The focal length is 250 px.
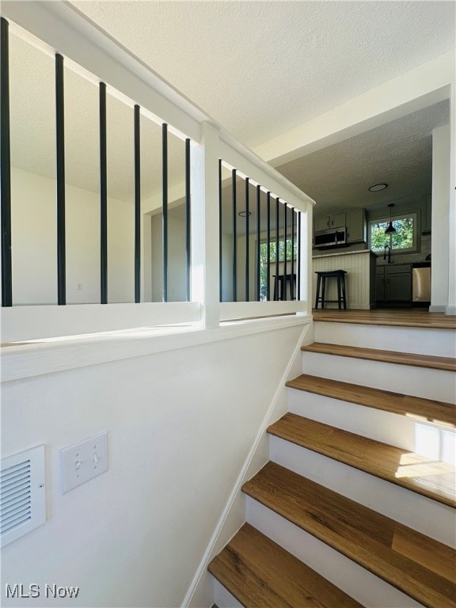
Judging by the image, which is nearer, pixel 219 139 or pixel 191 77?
pixel 219 139

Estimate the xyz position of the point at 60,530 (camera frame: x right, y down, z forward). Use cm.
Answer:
(-43, 58, 63)

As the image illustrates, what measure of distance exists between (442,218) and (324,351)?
2.46 meters

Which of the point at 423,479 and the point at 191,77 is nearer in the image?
the point at 423,479

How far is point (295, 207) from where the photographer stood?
1842mm

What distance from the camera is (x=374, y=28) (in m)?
1.78

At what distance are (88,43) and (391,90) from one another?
8.80ft

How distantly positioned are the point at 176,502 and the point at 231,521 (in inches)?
16.9

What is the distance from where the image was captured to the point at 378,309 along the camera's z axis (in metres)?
4.43

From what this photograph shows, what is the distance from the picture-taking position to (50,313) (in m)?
0.63

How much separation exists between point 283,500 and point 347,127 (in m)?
3.12

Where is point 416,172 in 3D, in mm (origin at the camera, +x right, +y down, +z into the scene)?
(3019, -2095, 3980)

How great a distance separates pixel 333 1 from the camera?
1.61 meters

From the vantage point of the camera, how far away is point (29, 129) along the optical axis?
9.64 feet

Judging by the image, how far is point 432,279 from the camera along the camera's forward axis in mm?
2943

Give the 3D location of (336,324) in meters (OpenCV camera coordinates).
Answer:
(0.81, 0.15, 1.85)

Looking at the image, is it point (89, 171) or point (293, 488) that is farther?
point (89, 171)

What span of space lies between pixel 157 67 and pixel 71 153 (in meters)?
2.01

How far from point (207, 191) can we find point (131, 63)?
0.45 m

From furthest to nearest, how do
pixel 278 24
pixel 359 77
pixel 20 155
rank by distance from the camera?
pixel 20 155
pixel 359 77
pixel 278 24

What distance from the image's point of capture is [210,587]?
110 cm

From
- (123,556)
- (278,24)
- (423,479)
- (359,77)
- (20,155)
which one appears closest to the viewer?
(123,556)

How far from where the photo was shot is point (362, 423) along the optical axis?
4.26ft
